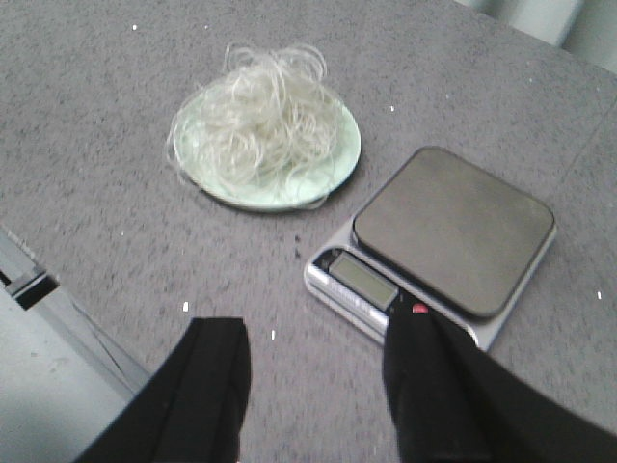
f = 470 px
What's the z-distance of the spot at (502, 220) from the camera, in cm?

Somewhere near 40.9 cm.

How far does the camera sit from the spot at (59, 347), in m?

About 1.221 m from the camera.

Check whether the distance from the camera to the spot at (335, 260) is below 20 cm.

No

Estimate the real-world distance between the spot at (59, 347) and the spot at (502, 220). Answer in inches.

Best guess: 46.6 in.

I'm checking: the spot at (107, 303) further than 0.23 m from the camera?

Yes

